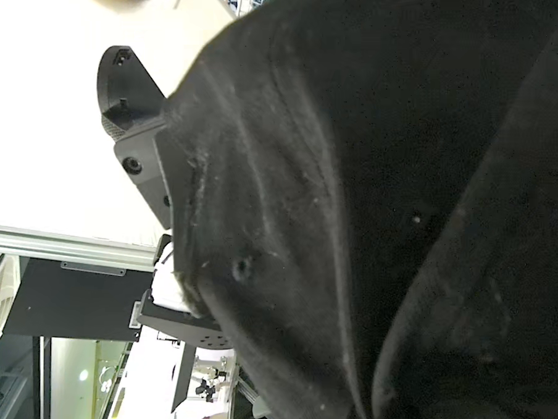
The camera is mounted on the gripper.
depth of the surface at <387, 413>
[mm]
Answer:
82 mm
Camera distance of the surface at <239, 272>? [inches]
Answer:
4.2 in
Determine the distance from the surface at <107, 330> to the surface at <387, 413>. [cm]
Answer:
92.1 cm
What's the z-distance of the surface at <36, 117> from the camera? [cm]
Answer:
69.2 cm
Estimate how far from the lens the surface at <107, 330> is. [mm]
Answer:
920 mm
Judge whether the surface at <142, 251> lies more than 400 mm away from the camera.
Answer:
Yep
